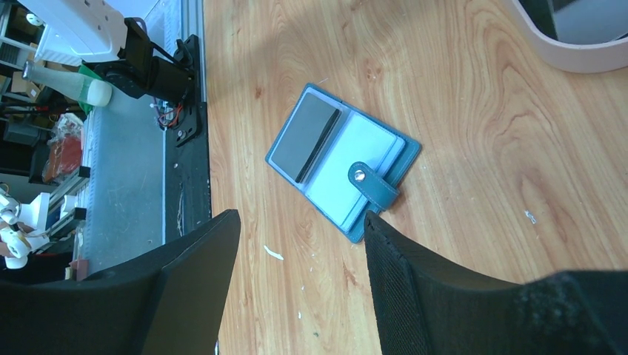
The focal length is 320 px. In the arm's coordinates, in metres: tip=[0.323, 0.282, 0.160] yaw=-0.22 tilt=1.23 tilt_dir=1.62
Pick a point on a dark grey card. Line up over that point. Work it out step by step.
Dark grey card: pixel (315, 117)
Where the gripper would land: (409, 236)
Offset right in the picture ≈ -0.085 m
Offset up in the picture ≈ 0.124 m
Picture right, in the arm's axes = (cos(yaw), sin(yaw)) = (cos(-0.22), sin(-0.22)) = (0.976, -0.218)
Picture up, in the arm's axes = (-sin(yaw), cos(yaw)) = (0.218, 0.976)
Move = offset right × picture right + offset up × picture up = -0.085 × (0.976, -0.218) + 0.124 × (0.218, 0.976) = (-0.056, 0.140) m
Goal = tip + move = (0.323, 0.282) + (-0.056, 0.140) = (0.267, 0.422) m
Distance to move = √((-0.056)² + 0.140²) = 0.151 m
Already lined up (within 0.02 m)? 0.151 ≥ 0.02, so no
